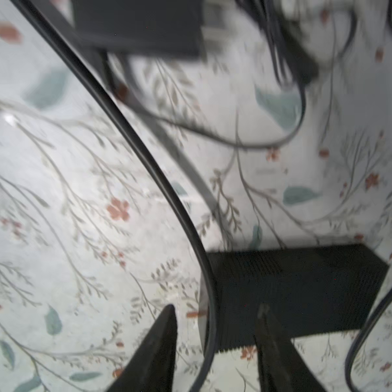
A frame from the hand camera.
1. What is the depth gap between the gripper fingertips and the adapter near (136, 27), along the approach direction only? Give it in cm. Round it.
Still 4 centimeters.
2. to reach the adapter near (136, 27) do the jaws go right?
nope
